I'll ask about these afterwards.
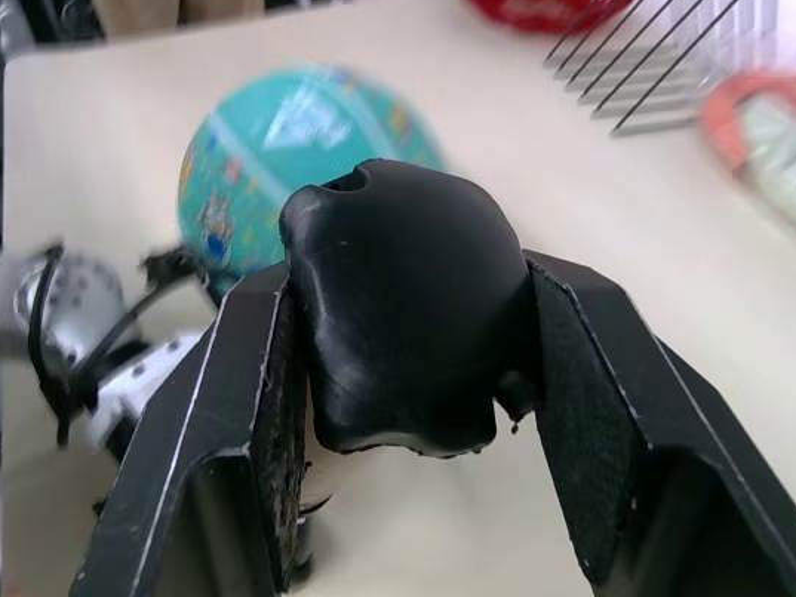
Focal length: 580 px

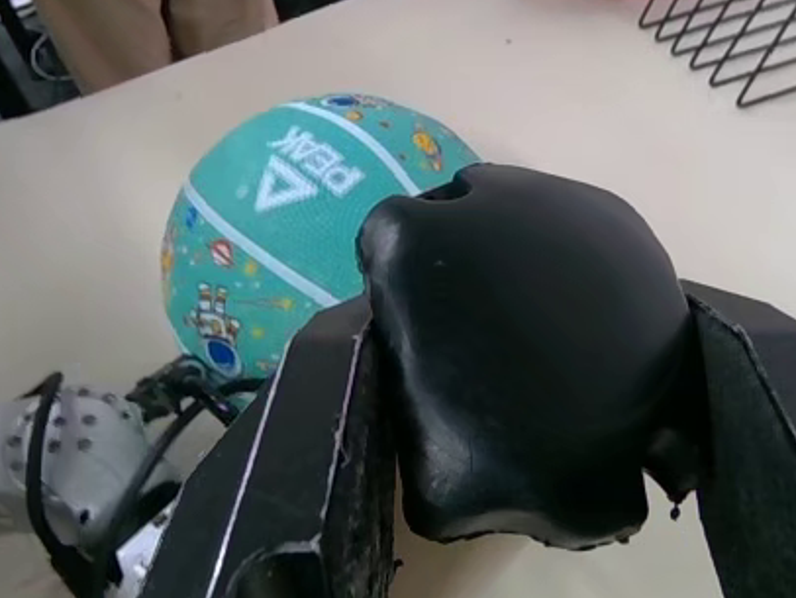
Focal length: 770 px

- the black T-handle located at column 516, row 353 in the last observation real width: 1.3 inches
